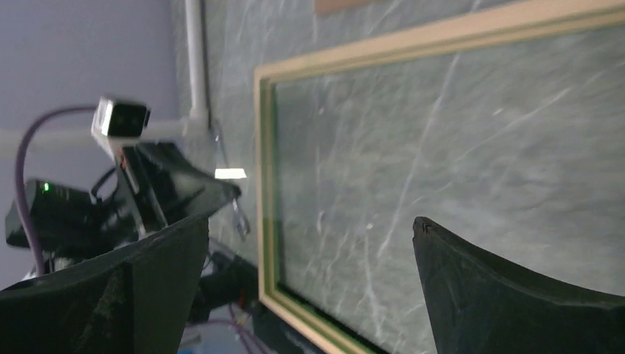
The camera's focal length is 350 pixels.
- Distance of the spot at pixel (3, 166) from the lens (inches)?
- 25.8in
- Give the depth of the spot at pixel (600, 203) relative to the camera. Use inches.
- 8.1in
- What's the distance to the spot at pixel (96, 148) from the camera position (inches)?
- 29.1in
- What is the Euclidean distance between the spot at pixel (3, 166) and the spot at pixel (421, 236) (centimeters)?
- 80.4cm
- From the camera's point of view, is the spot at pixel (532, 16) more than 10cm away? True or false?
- True
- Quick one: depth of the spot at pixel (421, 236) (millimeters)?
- 135mm
